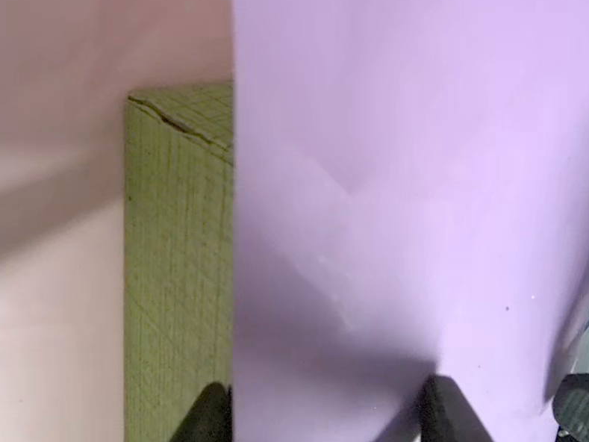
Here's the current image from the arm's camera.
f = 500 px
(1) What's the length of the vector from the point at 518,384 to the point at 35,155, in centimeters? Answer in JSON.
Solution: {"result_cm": 12.7}
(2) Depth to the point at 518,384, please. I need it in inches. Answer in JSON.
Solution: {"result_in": 5.3}
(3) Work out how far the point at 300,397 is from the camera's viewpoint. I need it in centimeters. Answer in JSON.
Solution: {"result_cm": 8.5}
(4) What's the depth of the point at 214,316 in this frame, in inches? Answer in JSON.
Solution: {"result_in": 4.2}
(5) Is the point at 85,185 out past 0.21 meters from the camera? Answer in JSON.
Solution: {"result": false}
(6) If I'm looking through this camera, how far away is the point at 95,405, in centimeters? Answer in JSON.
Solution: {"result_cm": 14.6}
